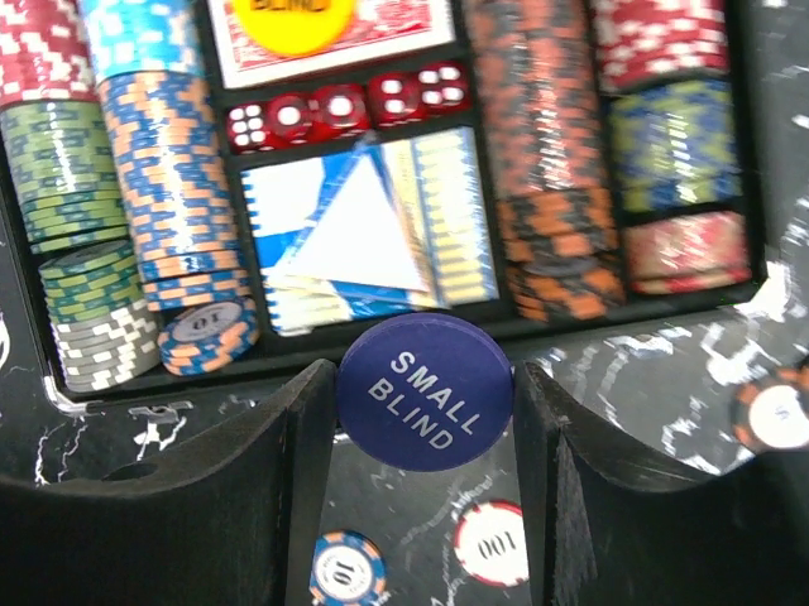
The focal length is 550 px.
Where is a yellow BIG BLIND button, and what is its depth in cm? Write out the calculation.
Location: (297, 25)
Opposite edges: (243, 28), (346, 28)
Span in the image = 346 - 243 = 103 px
Physical span ≈ 3.9 cm
Distance = focal length * physical span / span in the image = 550 * 3.9 / 103 = 20.8 cm
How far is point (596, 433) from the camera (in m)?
0.093
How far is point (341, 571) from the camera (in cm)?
26.0
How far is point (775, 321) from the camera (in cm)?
22.6
